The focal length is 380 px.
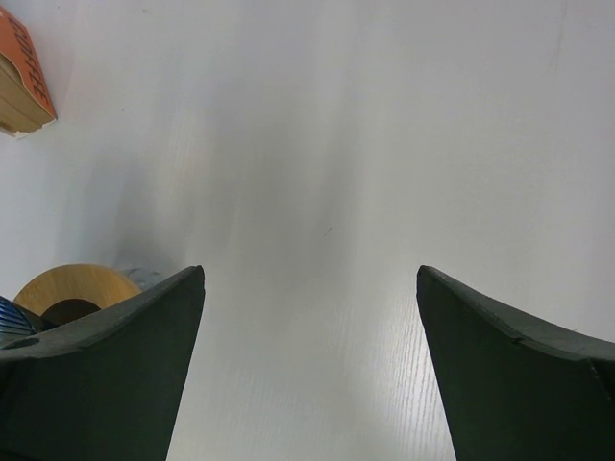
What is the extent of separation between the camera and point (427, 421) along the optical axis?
337mm

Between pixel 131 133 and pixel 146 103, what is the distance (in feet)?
0.120

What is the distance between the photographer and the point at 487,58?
0.367 m

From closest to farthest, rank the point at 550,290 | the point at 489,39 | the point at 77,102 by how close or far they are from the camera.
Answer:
the point at 550,290 < the point at 489,39 < the point at 77,102

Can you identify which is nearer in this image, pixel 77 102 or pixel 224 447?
pixel 224 447

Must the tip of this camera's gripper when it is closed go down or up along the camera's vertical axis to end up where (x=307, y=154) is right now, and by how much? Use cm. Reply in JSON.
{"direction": "up", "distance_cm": 9.6}

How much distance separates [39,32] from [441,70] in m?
0.456

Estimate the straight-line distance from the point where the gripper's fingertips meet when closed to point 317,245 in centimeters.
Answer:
21.7

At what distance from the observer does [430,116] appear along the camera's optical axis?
0.367m

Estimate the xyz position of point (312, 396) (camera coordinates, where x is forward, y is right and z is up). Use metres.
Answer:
(0.352, 0.001, -0.153)

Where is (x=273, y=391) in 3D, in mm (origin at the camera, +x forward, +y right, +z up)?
(356, -37, -151)

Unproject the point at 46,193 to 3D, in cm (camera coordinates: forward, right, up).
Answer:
(40.8, -29.2, 4.3)

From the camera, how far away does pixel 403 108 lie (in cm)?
37.1

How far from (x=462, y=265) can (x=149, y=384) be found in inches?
12.15

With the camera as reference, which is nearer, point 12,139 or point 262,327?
point 262,327

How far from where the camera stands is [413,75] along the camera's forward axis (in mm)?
374

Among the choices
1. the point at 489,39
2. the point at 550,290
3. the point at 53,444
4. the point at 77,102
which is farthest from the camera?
the point at 77,102

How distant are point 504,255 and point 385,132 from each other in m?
0.162

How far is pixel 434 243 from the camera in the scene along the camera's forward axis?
35.3 centimetres

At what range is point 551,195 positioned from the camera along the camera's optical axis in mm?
345

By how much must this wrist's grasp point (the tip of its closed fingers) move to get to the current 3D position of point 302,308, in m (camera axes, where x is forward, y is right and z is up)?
(0.212, -0.008, -0.056)

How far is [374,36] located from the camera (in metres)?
0.383

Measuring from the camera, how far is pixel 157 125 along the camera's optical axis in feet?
1.318

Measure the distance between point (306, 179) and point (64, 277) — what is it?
0.223 metres

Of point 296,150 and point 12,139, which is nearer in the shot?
point 296,150

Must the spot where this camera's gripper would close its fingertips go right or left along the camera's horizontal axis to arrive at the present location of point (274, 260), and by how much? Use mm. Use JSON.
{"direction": "left", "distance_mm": 36}

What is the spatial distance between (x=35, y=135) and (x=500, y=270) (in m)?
0.511
